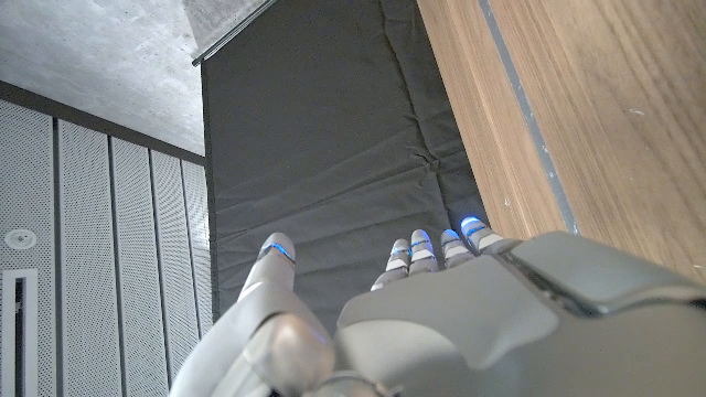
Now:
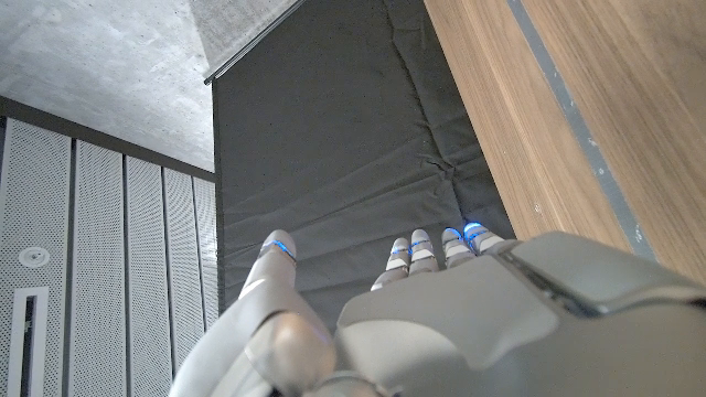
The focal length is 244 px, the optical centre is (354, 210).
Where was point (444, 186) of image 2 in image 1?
[428, 178]
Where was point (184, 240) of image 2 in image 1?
[174, 223]
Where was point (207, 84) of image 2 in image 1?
[196, 65]
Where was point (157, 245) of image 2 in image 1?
[146, 228]
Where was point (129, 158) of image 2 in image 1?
[115, 139]
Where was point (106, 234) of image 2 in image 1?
[94, 216]
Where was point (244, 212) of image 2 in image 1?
[236, 197]
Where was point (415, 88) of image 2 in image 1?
[404, 81]
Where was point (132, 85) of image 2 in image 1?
[116, 64]
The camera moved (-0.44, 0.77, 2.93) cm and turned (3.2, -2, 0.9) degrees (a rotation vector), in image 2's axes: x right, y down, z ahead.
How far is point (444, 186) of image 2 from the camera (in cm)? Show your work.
Same point in image 1: (428, 178)
Lens distortion: small
Corrected for the turn = (428, 178) rotated by (-3.2, 2, -0.9) degrees = (437, 190)
Parallax in x = 437 - 444 = -7 px, too small to triangulate
Depth ≈ 57.9 cm
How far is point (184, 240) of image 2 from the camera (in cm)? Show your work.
Same point in image 1: (174, 223)
Lens distortion: small
Corrected for the turn = (174, 223) rotated by (-3.2, 2, -0.9) degrees = (186, 239)
Parallax in x = 186 - 184 = 2 px, too small to triangulate
Depth ≈ 152.9 cm
